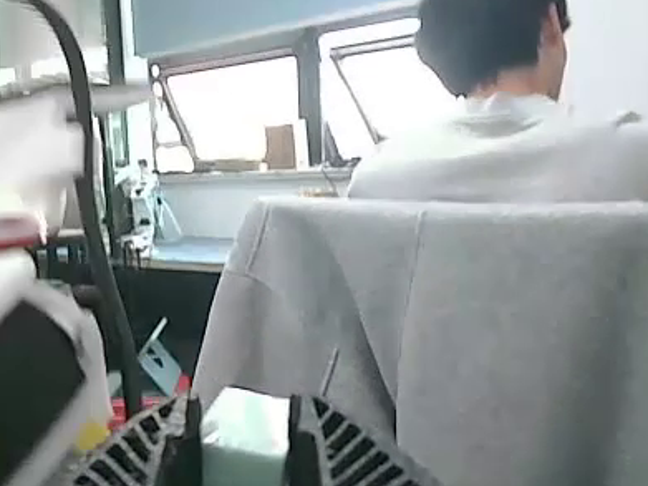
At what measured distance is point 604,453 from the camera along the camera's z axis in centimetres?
57.3

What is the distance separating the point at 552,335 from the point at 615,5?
5.583 feet

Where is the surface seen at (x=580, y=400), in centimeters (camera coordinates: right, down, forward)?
(19.1, 11.8, 56.7)

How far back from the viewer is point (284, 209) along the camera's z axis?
2.102 ft

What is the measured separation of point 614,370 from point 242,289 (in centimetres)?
29.9

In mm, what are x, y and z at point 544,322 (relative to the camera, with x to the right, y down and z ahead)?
(163, 59, 563)

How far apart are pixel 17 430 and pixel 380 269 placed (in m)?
0.501

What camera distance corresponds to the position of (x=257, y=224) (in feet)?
2.114

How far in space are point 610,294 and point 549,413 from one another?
0.100 m

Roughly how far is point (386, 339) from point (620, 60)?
1.663 metres

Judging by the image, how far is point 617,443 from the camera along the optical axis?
568mm

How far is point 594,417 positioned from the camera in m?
0.569

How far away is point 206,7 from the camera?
8.544 ft

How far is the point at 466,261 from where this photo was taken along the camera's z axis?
58.5 centimetres

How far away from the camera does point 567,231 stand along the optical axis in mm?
552

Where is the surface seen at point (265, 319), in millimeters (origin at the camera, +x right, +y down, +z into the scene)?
(-50, 66, 644)

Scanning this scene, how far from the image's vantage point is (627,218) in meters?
0.541

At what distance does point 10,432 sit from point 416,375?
49.7 cm
